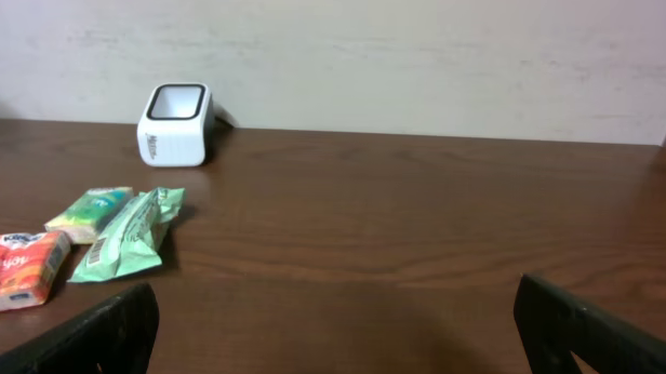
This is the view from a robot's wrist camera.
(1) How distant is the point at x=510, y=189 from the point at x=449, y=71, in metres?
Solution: About 0.216 m.
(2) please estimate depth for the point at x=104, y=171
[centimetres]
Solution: About 47.6 cm.
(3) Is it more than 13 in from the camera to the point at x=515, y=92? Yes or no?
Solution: Yes.
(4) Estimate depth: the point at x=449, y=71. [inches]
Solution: About 22.0 in.
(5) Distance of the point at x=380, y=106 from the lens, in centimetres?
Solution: About 59.0 cm.
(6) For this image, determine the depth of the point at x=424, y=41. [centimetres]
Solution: About 53.5 cm.
